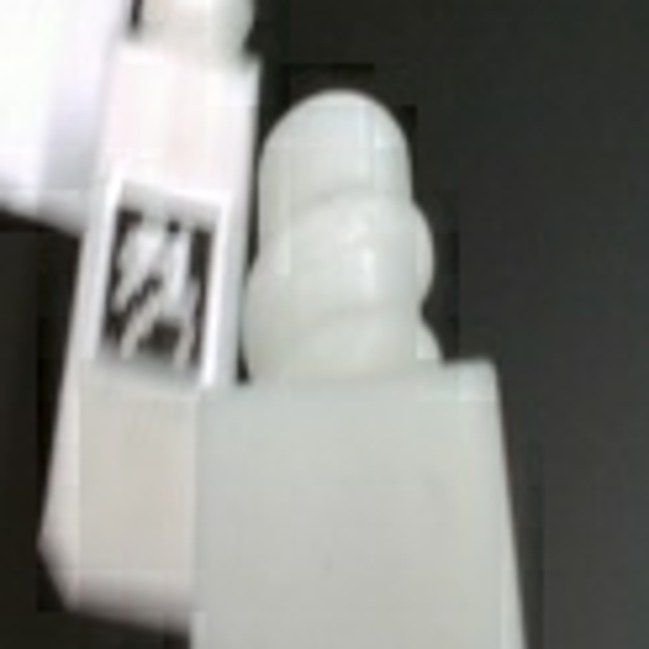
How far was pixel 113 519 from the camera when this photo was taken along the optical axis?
146 mm

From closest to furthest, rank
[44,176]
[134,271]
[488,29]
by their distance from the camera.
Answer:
[134,271] < [44,176] < [488,29]

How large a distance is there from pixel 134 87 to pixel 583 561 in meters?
0.112

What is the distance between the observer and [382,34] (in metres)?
0.209

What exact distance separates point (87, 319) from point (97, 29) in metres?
0.061

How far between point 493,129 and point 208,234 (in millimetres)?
81

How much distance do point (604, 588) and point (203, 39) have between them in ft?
0.360

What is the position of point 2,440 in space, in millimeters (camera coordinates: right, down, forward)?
(-68, 14, 176)

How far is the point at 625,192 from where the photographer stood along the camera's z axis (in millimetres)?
207

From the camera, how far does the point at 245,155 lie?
16.4 cm

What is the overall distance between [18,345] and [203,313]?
0.050 m

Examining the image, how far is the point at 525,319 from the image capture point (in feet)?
0.645

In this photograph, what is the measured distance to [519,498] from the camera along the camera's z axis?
0.187 m

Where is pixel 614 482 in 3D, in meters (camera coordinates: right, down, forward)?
(0.065, 0.020, 0.191)

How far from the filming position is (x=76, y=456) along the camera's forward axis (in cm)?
14.7

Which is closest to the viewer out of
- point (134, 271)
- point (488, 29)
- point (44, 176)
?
point (134, 271)

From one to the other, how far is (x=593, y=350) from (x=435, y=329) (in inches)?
1.47

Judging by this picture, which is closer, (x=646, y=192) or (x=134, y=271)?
(x=134, y=271)

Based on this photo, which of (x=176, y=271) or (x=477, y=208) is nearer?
(x=176, y=271)

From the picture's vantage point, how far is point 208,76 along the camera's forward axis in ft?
0.546

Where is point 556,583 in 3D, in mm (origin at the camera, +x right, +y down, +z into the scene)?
(51, 32, 184)

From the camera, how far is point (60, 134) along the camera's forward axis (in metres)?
0.191

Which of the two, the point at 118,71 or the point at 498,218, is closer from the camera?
the point at 118,71
